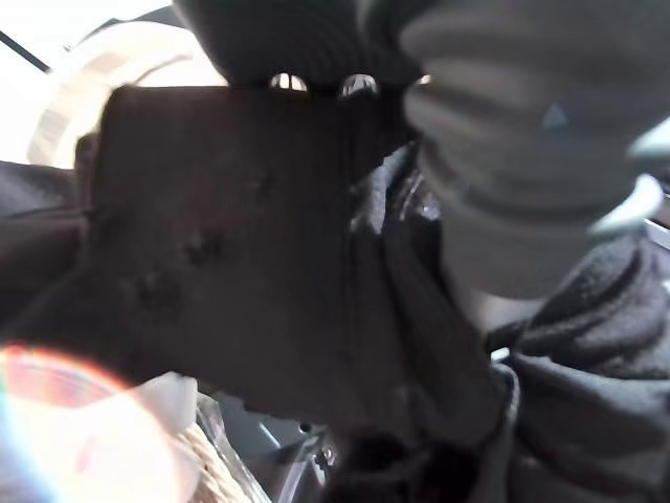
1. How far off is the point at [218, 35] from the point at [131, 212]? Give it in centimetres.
Roughly 4.4 centimetres in a straight line.
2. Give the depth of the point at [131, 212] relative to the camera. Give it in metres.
Looks like 0.079 metres.
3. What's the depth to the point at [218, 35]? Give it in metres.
It's about 0.066 metres away.
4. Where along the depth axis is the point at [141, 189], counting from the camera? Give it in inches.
Looks like 3.1 inches.
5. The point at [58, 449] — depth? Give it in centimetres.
Depth: 11.3 centimetres.
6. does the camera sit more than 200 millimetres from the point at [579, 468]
nope
